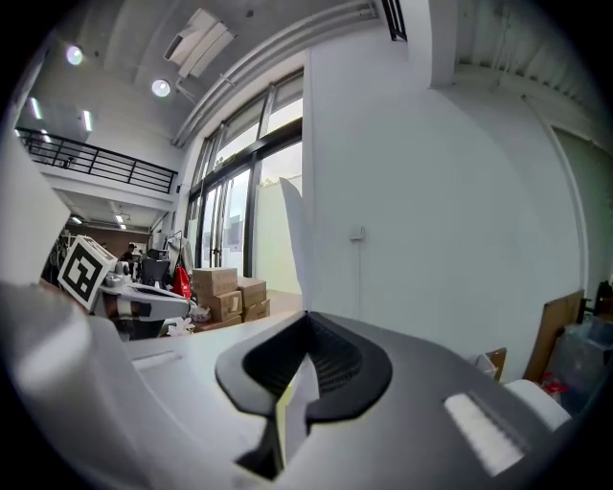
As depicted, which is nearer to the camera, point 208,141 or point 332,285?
point 332,285

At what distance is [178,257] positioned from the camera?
2.10 meters

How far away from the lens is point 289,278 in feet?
4.60

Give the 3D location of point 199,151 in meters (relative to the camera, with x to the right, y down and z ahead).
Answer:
(-3.083, -2.534, 3.156)

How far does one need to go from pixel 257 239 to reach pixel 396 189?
151.0 cm

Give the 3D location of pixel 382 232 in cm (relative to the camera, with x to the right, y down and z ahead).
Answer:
(41.8, -4.5, 74.9)

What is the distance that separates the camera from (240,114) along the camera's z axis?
2.54 m

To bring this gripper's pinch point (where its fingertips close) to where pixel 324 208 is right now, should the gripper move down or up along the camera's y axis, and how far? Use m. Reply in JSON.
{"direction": "up", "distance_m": 0.267}

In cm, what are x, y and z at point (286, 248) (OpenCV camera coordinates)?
(-21.2, 8.3, 145.4)

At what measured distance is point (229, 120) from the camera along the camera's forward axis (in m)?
2.80

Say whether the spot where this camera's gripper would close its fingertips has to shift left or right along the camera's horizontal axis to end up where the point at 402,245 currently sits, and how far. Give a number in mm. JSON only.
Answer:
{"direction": "right", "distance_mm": 516}

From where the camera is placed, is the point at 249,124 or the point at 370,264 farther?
the point at 249,124

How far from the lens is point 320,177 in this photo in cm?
97.9

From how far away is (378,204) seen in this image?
2.533 ft

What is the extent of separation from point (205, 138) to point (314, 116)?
4237 mm

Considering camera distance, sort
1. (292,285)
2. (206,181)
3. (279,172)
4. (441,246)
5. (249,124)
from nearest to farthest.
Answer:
(441,246)
(292,285)
(279,172)
(249,124)
(206,181)

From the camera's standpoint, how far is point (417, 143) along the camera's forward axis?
0.67 metres

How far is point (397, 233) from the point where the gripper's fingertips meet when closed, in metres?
0.79

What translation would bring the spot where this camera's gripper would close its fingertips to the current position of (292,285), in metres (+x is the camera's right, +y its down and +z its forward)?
(-0.142, 0.398, 1.275)

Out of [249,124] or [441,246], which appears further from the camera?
[249,124]

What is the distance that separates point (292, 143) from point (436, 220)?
1704 millimetres

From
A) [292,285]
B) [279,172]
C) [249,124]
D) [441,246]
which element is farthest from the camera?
[249,124]

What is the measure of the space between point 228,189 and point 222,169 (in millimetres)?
403

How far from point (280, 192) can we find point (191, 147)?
4066 millimetres

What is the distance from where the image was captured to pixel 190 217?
3.05 m

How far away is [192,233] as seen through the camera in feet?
9.03

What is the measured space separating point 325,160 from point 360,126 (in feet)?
1.22
